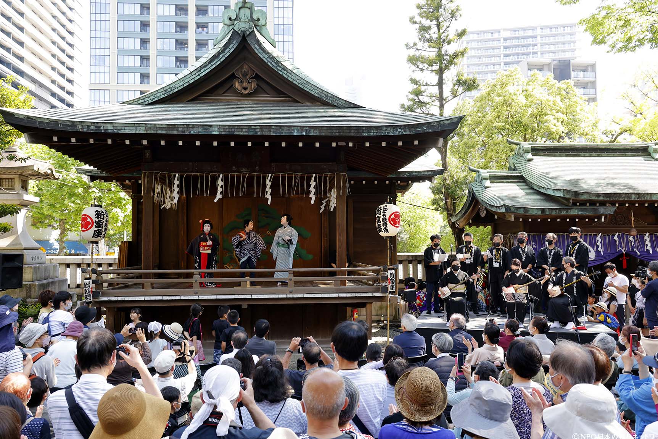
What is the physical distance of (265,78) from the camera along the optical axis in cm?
1217

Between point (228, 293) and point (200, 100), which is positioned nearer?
point (228, 293)

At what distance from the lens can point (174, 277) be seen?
41.2 feet

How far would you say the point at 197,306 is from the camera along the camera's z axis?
8.02 metres

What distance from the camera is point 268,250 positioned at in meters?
12.6

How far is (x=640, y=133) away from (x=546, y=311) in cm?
1335

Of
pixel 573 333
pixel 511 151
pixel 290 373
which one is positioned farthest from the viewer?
pixel 511 151

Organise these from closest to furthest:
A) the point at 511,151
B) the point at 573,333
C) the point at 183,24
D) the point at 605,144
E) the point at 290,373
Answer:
the point at 290,373 → the point at 573,333 → the point at 605,144 → the point at 511,151 → the point at 183,24

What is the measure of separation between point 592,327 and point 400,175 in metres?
6.26

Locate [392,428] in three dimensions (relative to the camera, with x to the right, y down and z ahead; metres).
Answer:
(0.34, 1.13, 2.65)

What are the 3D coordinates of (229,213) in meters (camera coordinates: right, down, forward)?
(-2.55, -0.14, 12.60)

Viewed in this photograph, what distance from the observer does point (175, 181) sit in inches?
437

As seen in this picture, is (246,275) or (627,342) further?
(246,275)

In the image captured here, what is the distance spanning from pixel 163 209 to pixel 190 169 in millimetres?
2035

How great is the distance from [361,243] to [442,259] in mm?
3026

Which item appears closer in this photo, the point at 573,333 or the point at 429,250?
the point at 573,333

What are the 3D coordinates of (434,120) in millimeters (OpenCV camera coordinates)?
(2165, -2044, 10067)

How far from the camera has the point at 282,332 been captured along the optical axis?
1117 cm

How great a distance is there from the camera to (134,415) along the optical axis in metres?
2.43

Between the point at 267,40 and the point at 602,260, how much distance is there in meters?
11.9

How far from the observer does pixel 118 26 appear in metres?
67.7

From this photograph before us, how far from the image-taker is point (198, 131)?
32.1 ft

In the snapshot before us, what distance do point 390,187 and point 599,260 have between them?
6.68 m
